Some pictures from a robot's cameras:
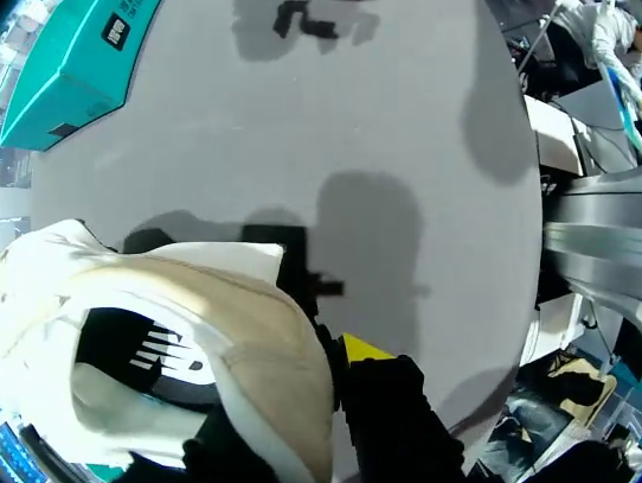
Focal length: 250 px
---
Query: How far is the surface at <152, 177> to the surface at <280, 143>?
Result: 172 millimeters
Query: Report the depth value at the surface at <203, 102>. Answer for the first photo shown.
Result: 250 millimeters
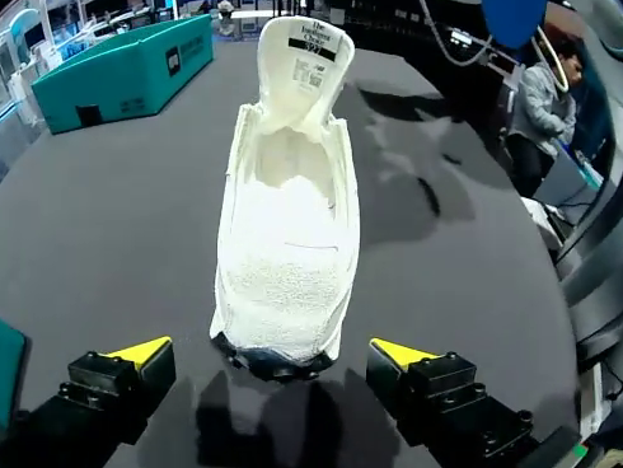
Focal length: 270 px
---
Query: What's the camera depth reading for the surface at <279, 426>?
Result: 145 millimeters
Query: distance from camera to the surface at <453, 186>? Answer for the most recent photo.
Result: 324 millimeters
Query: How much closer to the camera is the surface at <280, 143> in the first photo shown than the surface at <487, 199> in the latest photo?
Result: 63 millimeters
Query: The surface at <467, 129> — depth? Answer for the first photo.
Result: 255 millimeters
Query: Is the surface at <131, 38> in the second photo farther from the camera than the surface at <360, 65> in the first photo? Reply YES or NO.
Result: YES
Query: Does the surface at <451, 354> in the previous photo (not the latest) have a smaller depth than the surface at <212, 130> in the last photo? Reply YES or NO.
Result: YES
